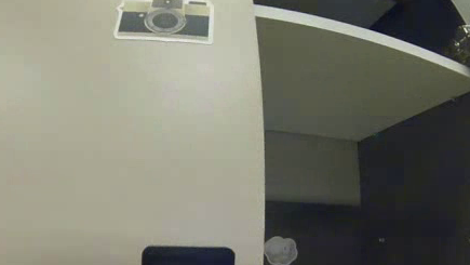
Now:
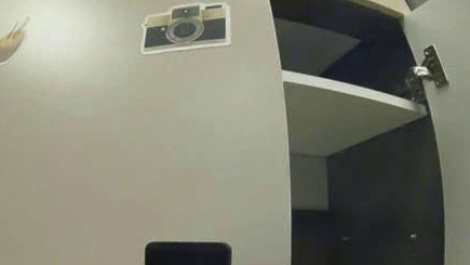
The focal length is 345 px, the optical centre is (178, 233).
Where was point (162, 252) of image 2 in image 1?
moved
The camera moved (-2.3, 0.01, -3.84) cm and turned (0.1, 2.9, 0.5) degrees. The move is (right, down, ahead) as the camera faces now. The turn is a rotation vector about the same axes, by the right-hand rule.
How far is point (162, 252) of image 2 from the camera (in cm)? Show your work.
In image 1: it moved, so can't triangulate
Depth ≈ 10.8 cm
